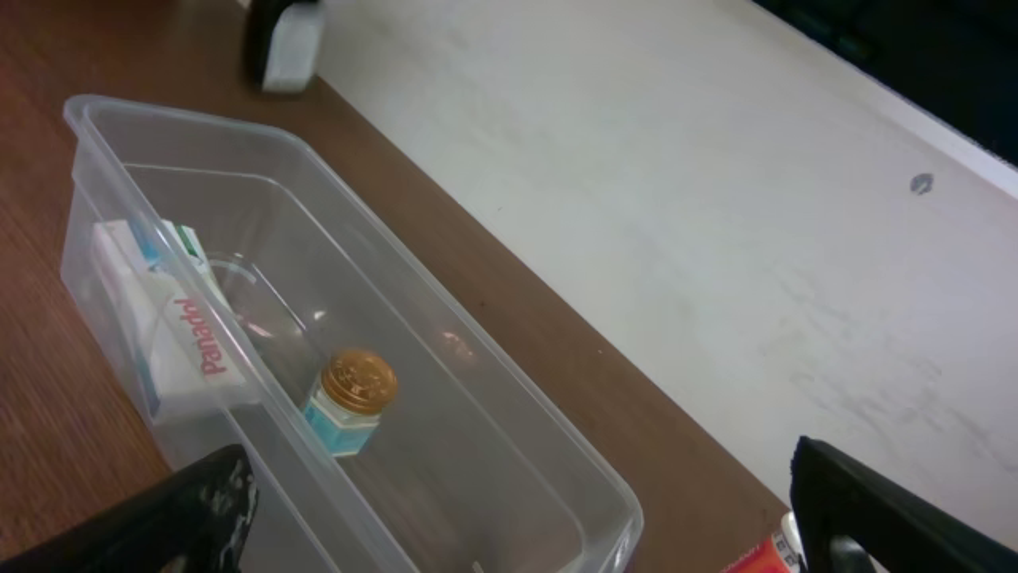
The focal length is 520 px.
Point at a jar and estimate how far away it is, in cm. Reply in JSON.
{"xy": [355, 384], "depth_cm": 27.2}
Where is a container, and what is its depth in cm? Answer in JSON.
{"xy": [479, 491], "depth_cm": 29.8}
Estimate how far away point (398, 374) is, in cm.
32.3
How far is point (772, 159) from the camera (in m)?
0.547
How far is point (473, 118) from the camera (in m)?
0.701
